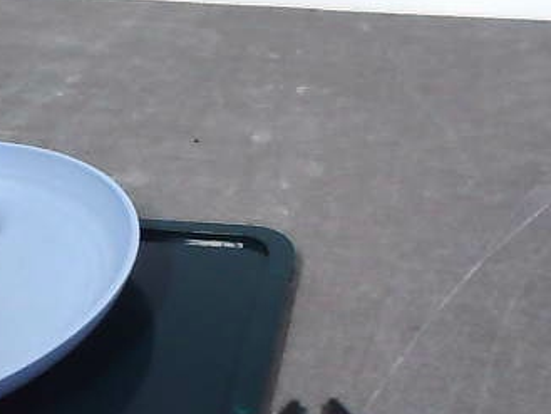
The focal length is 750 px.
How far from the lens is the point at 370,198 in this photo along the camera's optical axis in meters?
0.42

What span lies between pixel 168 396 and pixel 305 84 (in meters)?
0.33

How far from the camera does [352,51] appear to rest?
2.046ft

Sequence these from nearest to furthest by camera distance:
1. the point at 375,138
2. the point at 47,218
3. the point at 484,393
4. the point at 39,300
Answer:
the point at 484,393 < the point at 39,300 < the point at 47,218 < the point at 375,138

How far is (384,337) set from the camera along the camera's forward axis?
1.033 feet

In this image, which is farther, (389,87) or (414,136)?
(389,87)

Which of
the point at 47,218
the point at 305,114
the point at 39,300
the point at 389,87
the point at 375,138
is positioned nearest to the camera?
the point at 39,300

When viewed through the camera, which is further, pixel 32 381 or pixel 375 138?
pixel 375 138

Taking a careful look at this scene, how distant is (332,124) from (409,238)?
0.468 ft

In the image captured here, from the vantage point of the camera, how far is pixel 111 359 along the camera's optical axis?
0.982 feet

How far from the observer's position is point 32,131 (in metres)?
0.49

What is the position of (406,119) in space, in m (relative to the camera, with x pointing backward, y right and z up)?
(-0.505, 0.088, 0.058)

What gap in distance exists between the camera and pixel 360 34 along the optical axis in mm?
658

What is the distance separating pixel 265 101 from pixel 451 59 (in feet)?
0.56

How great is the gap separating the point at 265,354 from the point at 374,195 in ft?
0.50

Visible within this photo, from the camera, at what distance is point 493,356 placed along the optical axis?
30.3cm

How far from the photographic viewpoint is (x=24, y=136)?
1.597 ft

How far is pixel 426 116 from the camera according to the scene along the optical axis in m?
0.51

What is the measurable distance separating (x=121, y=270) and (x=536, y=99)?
1.162 ft

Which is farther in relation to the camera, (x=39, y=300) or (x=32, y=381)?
(x=39, y=300)

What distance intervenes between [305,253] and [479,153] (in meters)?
0.15

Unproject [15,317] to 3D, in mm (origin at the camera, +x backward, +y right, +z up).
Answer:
(-316, -107, -46)

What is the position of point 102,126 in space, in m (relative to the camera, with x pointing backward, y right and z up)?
(-0.499, -0.111, 0.052)
